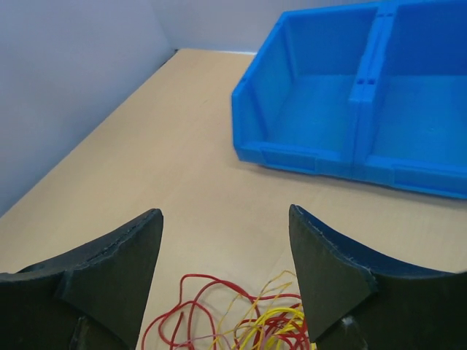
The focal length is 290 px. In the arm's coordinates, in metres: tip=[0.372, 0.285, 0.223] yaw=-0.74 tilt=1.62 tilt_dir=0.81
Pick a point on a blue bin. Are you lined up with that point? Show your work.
Blue bin: pixel (315, 95)
Going straight down, the gripper lands at: (287, 319)
Gap right in the picture ≈ 0.094 m
Gap up in the picture ≈ 0.335 m
Picture right, in the arm's axes = (cos(yaw), sin(yaw)) = (cos(-0.74), sin(-0.74)) = (0.738, -0.674)
Picture up, in the arm's axes = (-sin(yaw), cos(yaw)) = (0.674, 0.738)
Move = gap right * picture right + gap up * picture up = 0.094 * (0.738, -0.674) + 0.335 * (0.674, 0.738) = (0.295, 0.184) m
Goal = tip + move = (0.372, 0.285) + (0.295, 0.184) = (0.667, 0.469) m
Length of the move = sqrt(0.295^2 + 0.184^2) = 0.348 m
Lined up (within 0.02 m)? 0.348 >= 0.02, so no
